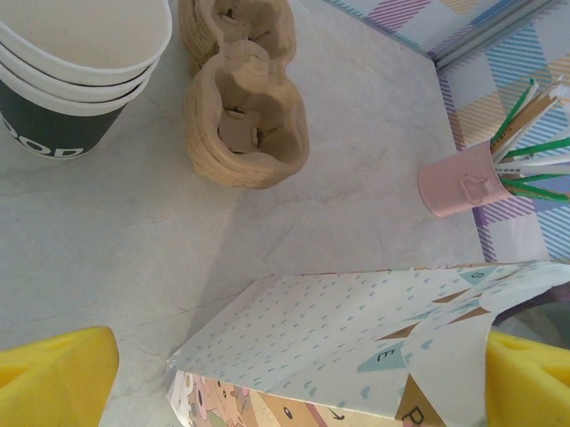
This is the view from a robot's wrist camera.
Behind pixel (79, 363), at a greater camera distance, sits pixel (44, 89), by 9.3 centimetres.
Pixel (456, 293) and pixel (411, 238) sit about 41.0 centimetres from each other.
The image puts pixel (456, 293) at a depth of 13.1 centimetres.
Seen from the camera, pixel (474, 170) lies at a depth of 49.9 centimetres.
